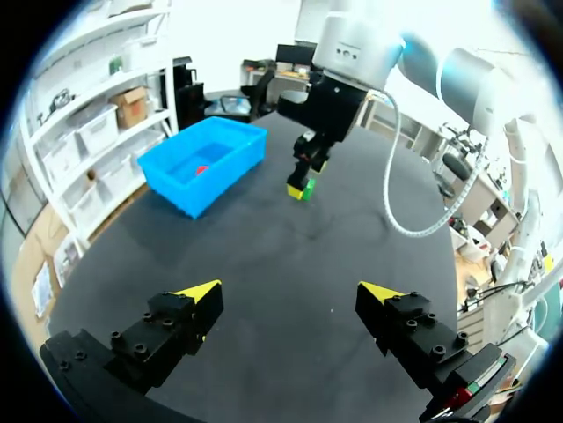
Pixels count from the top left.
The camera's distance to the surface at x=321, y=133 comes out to 216 millimeters.
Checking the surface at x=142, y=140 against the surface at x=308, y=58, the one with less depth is the surface at x=142, y=140.
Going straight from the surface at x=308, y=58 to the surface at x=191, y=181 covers 3023 millimeters.
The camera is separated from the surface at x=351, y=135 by 620 millimeters.
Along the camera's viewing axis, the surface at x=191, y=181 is 232 millimeters out.
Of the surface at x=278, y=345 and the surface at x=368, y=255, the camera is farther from the surface at x=368, y=255.
